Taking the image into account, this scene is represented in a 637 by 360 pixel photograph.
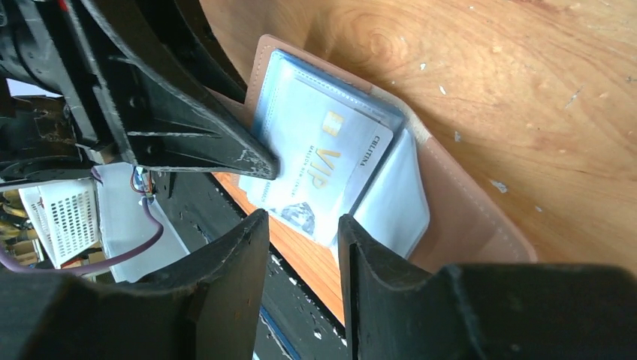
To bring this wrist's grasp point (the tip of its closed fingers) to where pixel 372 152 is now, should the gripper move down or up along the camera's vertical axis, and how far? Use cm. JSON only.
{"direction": "up", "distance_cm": 3.0}

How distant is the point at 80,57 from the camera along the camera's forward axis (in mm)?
148

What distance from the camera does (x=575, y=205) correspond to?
112 mm

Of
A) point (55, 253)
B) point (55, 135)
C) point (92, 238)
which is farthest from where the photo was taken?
point (92, 238)

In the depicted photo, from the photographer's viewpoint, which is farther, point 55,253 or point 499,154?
point 55,253

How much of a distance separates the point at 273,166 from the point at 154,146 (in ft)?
0.23

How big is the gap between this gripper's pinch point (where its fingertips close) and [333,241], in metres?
0.04

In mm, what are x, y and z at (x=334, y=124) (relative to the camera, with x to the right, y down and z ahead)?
(9, -26, 155)

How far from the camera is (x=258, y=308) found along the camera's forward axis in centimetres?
12.5

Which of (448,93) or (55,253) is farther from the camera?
(55,253)

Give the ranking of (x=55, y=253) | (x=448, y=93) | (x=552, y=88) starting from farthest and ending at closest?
(x=55, y=253), (x=448, y=93), (x=552, y=88)

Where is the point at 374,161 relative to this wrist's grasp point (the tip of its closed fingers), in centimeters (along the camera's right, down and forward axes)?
(3.4, -2.6, 0.3)

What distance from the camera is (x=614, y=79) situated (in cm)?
9.9

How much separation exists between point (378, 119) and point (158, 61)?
103 millimetres

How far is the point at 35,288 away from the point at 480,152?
0.14 m

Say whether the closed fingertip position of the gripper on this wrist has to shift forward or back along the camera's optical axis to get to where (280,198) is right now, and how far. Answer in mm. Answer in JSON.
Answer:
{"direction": "forward", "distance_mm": 36}

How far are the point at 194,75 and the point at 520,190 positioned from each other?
6.53 inches

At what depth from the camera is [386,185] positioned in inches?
6.03

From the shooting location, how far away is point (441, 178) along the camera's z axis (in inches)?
5.49

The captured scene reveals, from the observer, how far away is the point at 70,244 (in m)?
0.80

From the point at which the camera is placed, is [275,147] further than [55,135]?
No

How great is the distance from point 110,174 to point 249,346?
645 millimetres

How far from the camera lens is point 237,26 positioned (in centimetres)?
23.7

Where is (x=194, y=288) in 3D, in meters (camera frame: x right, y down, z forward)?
(-0.024, 0.022, 0.063)

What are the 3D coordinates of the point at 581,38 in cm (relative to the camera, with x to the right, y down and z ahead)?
(8.6, -4.5, 10.3)

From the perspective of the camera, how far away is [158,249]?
0.48 m

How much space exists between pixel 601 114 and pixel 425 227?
0.238 ft
